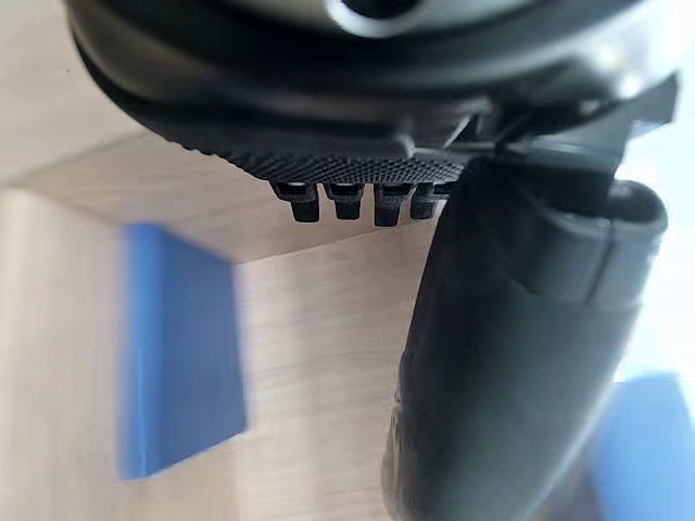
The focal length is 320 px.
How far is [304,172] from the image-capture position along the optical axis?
7.5cm

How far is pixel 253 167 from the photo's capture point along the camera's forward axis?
0.077 m

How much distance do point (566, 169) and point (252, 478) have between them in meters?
0.633

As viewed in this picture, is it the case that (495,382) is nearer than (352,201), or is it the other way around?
(495,382)

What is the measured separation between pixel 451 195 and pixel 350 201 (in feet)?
0.223

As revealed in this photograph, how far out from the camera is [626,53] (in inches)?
1.42

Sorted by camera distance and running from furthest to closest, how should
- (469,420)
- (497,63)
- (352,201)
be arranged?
(352,201), (469,420), (497,63)

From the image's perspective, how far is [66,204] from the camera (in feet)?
0.985

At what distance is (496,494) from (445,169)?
0.064m

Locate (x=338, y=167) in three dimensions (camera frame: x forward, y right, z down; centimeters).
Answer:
(7.1, -0.5, -2.4)

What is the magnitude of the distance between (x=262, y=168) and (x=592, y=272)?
6.9 cm

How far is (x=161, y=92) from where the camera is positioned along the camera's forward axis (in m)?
0.046

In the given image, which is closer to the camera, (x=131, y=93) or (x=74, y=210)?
(x=131, y=93)

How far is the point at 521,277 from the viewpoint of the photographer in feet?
0.168

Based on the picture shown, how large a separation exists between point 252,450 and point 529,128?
2.044 ft

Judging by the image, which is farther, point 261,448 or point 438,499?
point 261,448

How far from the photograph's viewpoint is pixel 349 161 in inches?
2.60

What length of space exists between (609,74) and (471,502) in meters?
0.073

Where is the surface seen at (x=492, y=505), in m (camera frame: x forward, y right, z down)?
(0.062, 0.025, 0.044)

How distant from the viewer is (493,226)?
0.053 meters

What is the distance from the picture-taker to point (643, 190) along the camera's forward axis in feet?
0.159

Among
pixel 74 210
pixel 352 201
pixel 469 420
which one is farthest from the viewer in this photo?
pixel 74 210

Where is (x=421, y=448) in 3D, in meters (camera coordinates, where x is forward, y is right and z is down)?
(0.068, 0.012, 0.036)
